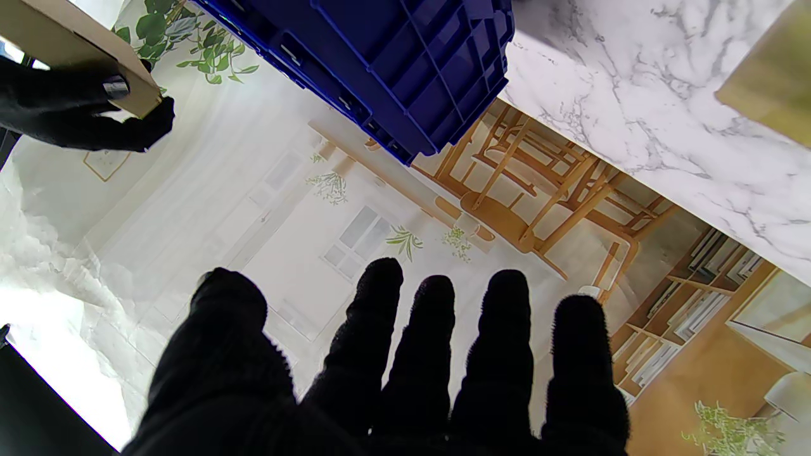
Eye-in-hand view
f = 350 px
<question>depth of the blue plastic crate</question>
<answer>0.199 metres.</answer>
